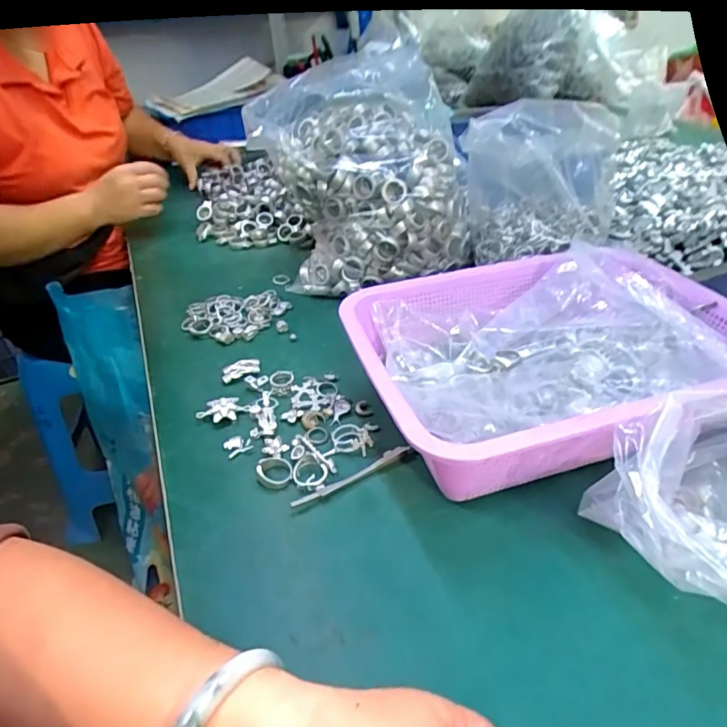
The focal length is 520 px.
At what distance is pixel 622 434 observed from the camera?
0.295 m

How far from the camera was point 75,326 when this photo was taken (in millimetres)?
819

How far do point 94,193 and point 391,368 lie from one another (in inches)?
23.16

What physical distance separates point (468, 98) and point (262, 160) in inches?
28.37

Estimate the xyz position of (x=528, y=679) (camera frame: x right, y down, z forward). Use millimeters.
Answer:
(87, 166, 274)

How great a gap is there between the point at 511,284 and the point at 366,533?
10.97 inches

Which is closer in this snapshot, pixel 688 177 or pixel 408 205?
pixel 408 205

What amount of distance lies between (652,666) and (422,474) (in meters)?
0.180

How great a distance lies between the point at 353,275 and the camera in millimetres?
603

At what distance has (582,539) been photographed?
0.341 meters

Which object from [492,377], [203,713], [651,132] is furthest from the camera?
[651,132]

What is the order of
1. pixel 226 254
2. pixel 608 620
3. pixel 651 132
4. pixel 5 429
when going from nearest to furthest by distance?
pixel 608 620 → pixel 226 254 → pixel 651 132 → pixel 5 429

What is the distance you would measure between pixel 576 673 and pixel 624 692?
0.023 metres

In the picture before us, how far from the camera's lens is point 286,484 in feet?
1.278

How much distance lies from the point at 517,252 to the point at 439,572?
37.2 centimetres

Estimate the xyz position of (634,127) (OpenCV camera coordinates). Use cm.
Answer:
(57.3, -49.8, 109.6)

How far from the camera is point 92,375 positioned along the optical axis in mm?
855

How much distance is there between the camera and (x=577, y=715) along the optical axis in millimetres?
259

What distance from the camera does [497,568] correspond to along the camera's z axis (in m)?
0.326

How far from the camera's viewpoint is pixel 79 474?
1.114 metres

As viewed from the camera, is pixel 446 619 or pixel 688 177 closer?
pixel 446 619

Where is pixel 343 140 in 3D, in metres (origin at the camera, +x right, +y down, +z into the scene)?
(-0.022, -0.243, 0.568)

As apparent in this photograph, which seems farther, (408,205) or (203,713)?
(408,205)
